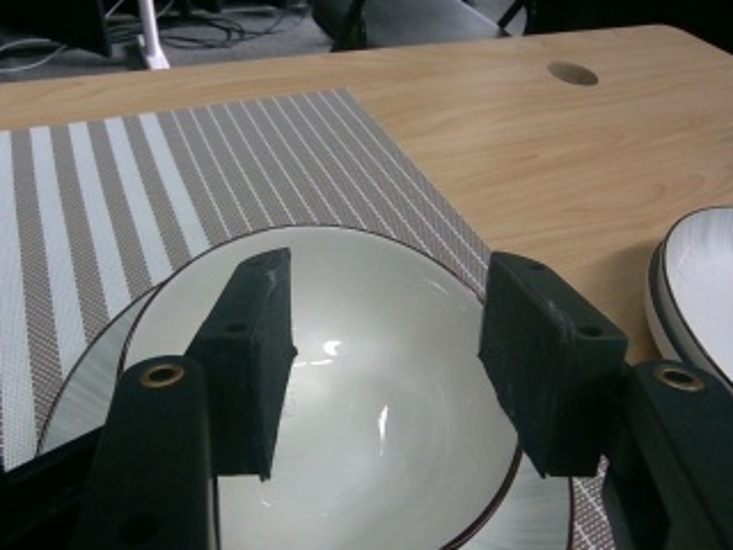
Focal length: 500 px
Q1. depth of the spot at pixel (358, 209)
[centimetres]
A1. About 30.6 centimetres.

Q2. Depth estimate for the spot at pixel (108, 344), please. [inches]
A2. 7.1 inches from the camera.

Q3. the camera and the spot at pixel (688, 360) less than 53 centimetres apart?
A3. yes

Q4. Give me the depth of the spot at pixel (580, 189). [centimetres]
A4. It's roughly 35.8 centimetres from the lens.

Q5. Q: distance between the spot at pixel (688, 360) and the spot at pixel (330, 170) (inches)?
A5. That's roughly 8.8 inches.

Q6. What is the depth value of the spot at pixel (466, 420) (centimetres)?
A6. Maybe 16.6 centimetres.

